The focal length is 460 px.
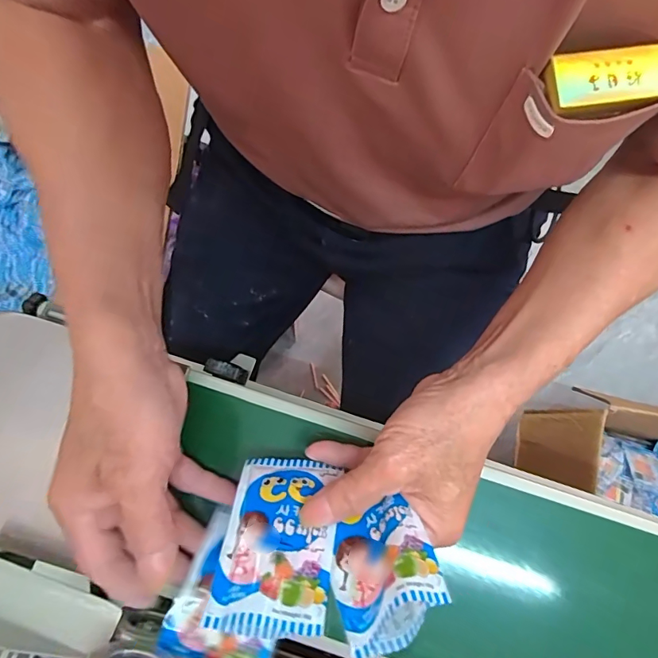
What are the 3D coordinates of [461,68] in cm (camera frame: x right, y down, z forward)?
(6.3, -12.1, 21.6)

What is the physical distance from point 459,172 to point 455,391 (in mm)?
135

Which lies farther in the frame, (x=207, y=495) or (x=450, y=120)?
(x=207, y=495)

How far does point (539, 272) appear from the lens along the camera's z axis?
0.30 m

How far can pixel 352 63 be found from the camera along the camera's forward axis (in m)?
0.24

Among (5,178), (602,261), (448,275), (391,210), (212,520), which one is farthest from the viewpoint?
(5,178)

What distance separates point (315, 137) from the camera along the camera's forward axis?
310 millimetres

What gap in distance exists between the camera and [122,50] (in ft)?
1.04

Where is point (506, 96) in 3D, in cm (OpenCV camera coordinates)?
(8.6, -11.1, 22.0)

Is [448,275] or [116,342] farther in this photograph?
[448,275]

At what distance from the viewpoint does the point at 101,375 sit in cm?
24.9

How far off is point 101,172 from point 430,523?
10.91 inches

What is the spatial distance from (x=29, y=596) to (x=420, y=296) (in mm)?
409

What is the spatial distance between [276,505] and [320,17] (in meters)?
0.25

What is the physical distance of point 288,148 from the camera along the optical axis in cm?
33.3

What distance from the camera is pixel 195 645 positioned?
27.6 cm

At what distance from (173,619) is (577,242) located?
351 mm

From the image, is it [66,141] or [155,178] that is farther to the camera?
[155,178]

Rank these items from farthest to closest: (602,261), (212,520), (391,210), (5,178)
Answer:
1. (5,178)
2. (391,210)
3. (212,520)
4. (602,261)

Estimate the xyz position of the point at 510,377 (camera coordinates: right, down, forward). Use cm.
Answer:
(10.3, 2.7, 24.9)

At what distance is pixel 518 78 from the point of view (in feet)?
0.68

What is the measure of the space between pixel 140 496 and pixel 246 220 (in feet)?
1.10

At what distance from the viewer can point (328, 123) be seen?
0.29 m
